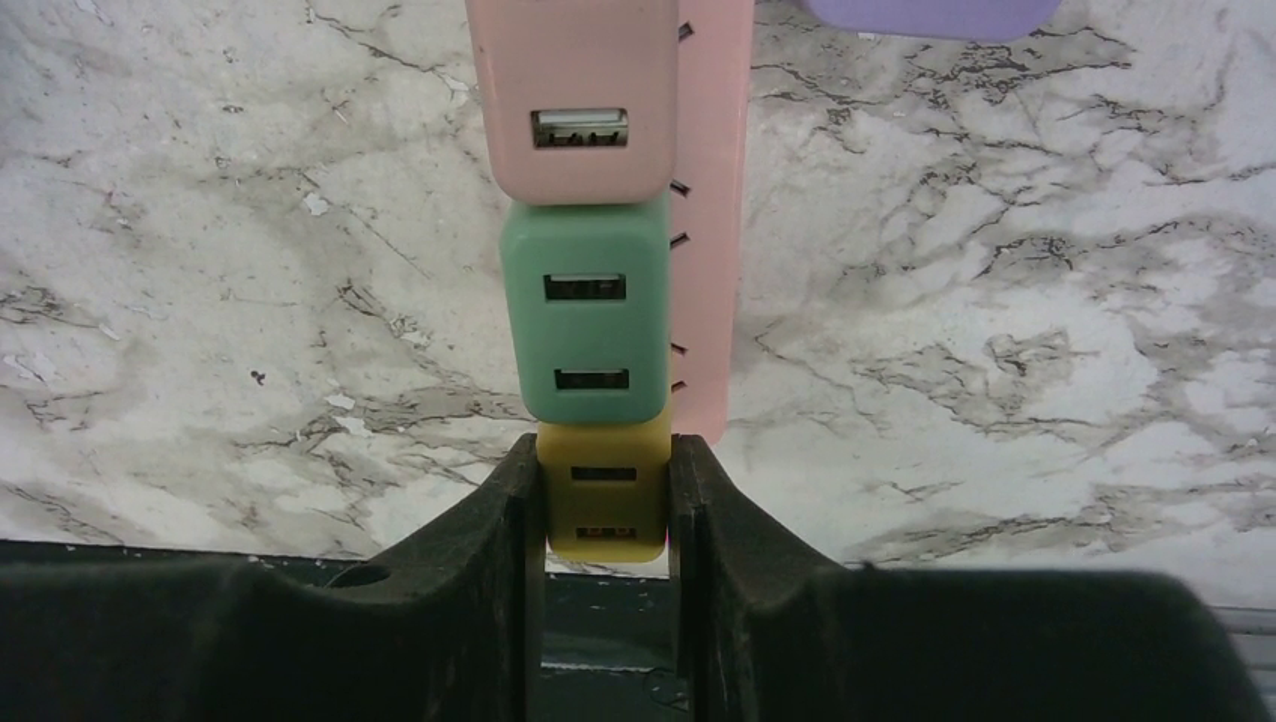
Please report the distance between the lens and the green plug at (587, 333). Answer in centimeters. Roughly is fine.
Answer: 10 centimeters
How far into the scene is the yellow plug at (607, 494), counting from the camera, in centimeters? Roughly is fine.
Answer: 13 centimeters
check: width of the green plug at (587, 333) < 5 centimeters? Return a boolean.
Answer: true
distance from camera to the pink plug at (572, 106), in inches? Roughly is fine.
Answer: 3 inches
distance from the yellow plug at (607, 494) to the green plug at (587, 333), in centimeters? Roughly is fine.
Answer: 4 centimeters
